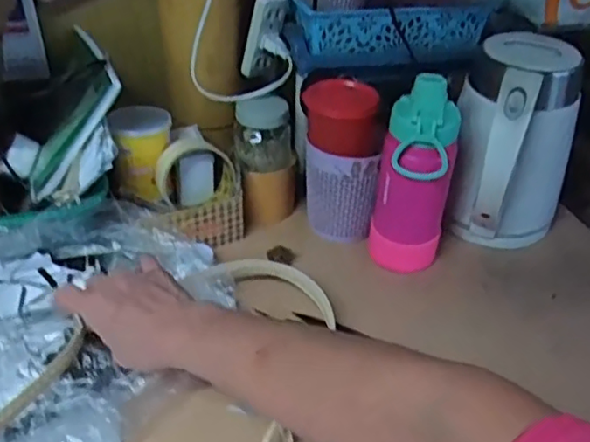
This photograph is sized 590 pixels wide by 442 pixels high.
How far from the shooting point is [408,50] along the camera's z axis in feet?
2.232

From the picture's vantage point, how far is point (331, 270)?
0.669 m

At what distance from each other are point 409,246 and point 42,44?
494 millimetres

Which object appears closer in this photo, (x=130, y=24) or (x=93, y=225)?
(x=93, y=225)

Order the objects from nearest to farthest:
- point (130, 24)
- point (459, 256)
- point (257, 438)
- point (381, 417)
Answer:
point (381, 417)
point (257, 438)
point (459, 256)
point (130, 24)

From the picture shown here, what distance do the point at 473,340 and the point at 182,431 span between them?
32.8 cm

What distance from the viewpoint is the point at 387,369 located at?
12.70 inches

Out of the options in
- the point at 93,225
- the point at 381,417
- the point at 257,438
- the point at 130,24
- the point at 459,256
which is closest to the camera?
the point at 381,417

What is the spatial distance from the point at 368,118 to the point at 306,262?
172mm

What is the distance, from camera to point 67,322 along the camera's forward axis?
0.549m

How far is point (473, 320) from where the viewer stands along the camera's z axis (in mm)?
651

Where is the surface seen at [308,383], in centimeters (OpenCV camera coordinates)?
(0.8, 9.5, 35.2)

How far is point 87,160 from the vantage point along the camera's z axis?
600 mm

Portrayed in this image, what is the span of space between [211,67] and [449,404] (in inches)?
20.96

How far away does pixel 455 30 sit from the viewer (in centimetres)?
71.2

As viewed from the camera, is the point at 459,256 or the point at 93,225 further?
the point at 459,256

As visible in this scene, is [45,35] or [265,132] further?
[45,35]

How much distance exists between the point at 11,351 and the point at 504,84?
1.673 ft

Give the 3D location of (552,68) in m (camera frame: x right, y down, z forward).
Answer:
(0.267, -0.158, 0.615)

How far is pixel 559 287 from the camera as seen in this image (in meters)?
0.639

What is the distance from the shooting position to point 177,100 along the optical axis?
0.748m

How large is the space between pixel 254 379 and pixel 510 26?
57.5 centimetres

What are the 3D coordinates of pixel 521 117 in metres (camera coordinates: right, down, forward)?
(0.216, -0.099, 0.568)
